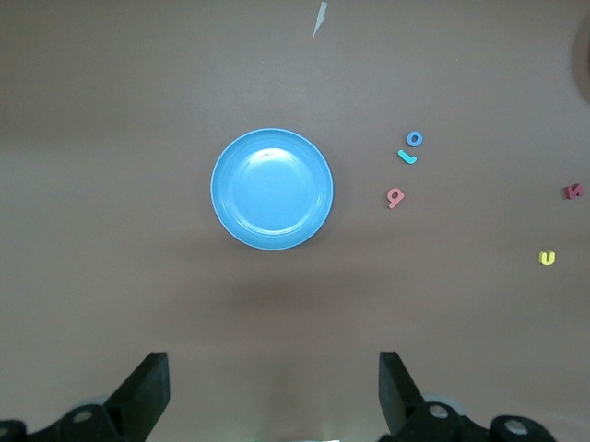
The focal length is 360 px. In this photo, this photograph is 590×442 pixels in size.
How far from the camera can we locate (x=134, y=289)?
630mm

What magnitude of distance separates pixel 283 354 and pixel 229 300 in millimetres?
142

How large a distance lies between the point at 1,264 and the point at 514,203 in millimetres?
900

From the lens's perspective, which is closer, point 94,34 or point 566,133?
point 94,34

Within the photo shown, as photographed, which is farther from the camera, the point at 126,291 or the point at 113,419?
the point at 126,291

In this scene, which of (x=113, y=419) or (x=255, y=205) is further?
(x=255, y=205)

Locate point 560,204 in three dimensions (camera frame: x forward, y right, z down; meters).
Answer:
(0.618, 0.457, -0.035)

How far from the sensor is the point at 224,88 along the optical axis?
571 millimetres

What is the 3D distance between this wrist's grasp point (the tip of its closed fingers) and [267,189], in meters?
0.452

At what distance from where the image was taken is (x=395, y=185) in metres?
0.605

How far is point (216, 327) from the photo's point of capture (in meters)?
0.645

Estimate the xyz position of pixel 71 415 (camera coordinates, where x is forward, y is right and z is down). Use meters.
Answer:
(0.102, -0.065, 0.055)

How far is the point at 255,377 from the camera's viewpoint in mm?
665

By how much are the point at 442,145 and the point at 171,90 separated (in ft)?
1.489

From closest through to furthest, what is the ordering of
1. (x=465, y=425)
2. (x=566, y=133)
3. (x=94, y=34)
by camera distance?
(x=465, y=425) < (x=94, y=34) < (x=566, y=133)

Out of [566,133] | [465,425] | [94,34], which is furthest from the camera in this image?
[566,133]

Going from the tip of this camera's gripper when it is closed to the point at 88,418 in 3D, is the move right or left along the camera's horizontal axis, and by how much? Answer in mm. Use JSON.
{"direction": "left", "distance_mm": 49}

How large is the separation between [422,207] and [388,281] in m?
0.142

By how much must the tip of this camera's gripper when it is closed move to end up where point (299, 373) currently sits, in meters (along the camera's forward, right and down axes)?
(0.501, 0.013, 0.215)

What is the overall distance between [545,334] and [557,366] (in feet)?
0.235

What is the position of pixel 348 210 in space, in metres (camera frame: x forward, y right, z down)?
(0.611, 0.086, -0.025)

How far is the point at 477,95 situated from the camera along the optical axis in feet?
1.902

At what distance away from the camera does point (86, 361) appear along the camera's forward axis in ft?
2.145

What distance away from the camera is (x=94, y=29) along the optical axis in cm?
55.0

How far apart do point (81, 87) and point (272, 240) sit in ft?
1.285

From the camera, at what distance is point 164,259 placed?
0.621 m

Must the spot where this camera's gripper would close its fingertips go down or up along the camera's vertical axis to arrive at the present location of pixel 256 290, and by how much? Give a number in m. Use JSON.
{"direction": "down", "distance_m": 0.054}
